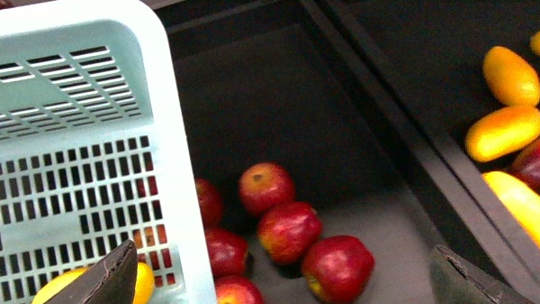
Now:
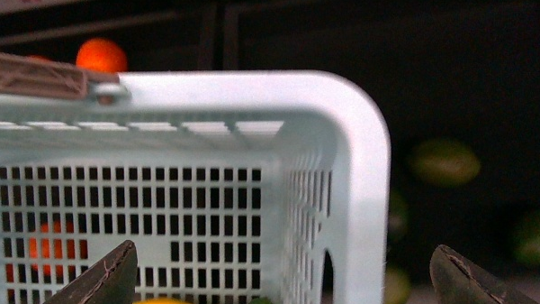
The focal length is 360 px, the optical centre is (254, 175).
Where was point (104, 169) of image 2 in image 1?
[8, 162]
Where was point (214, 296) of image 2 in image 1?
hidden
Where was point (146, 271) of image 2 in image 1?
[60, 252]
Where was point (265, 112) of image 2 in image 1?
[81, 32]
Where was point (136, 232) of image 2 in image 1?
[45, 217]
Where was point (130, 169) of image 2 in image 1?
[32, 158]
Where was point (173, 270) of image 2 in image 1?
[85, 244]
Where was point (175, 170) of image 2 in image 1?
[72, 150]
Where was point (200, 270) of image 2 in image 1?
[110, 239]
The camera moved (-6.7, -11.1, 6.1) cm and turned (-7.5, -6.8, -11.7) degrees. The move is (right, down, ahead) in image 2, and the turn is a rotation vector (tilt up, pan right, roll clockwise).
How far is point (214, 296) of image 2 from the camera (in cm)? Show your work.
Match in image 1: hidden, so can't triangulate
Depth ≈ 38.0 cm
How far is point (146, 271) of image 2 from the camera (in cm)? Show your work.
Match in image 1: (60, 252)
Lens distortion: small
Without the rotation = (60, 252) rotated by (7.5, 6.8, 11.7) degrees = (108, 167)
Parallax in y = 167 - 271 = -104 px
Pixels from centre = 167 - 175 = -8 px
Depth = (focal length · move down - pixels from centre · move ahead) / parallax = (360 · (-11.1) - (-8) · 6.1) / (-104) = (-3996 - (-48.8)) / (-104) = -3947.2 / (-104) = 38.0 cm
